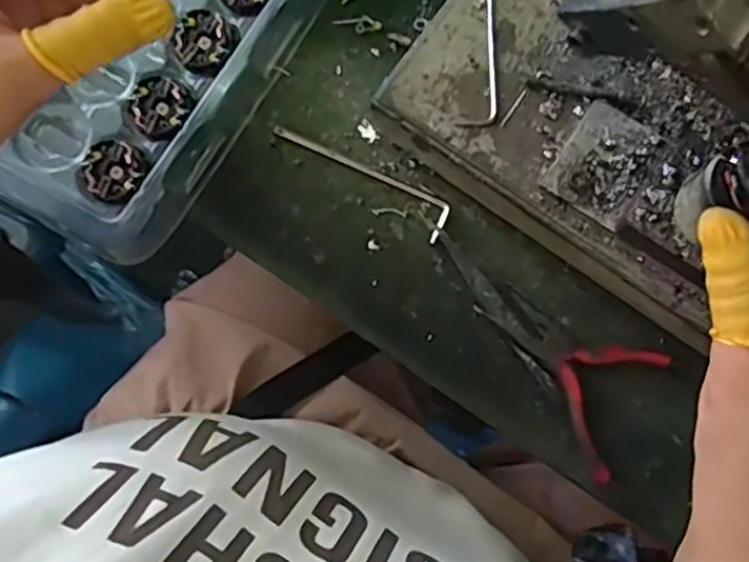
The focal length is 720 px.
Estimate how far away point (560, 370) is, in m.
0.35
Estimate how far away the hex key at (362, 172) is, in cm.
37.6
